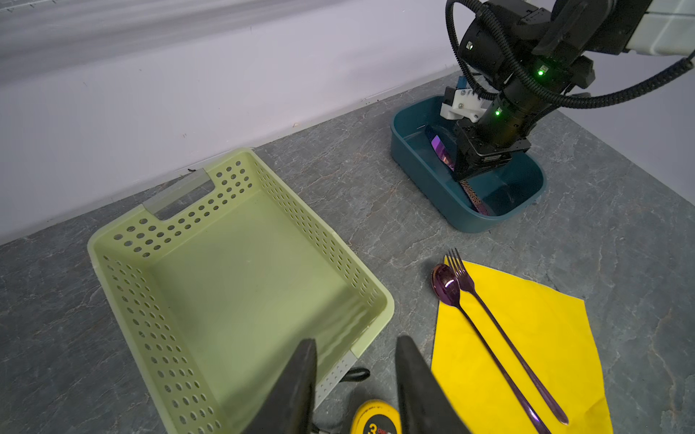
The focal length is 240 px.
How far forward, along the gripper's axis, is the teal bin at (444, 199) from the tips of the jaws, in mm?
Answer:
approx. 278 mm
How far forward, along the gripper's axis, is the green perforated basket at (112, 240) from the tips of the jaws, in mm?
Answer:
approx. 189 mm
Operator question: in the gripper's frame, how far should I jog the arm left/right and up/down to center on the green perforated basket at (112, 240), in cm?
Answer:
28.3 cm to the left, then 6.9 cm down
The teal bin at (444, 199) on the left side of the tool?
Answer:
no
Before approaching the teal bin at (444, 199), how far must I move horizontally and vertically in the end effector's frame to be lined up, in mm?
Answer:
144 mm to the right, then 60 mm down
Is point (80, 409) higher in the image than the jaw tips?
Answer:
no
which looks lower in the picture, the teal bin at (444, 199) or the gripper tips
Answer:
the gripper tips
